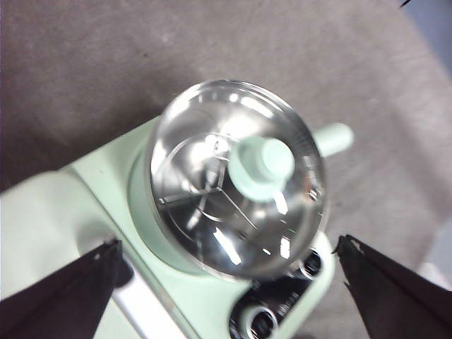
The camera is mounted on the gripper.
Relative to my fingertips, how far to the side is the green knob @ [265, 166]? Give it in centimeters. From here, 2.2 cm right.
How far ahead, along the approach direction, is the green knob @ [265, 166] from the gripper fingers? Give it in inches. 3.7 in or so.
